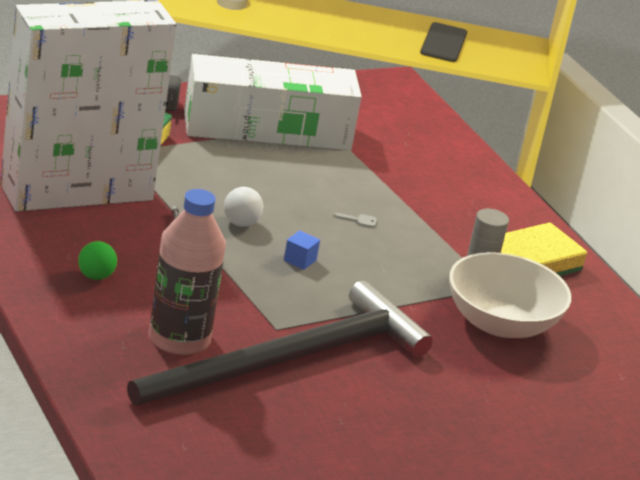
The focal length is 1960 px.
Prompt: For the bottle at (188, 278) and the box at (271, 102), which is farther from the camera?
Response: The box.

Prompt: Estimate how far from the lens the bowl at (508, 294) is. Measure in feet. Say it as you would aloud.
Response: Seven feet.

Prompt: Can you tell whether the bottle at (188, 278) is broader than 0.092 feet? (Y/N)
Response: Y.

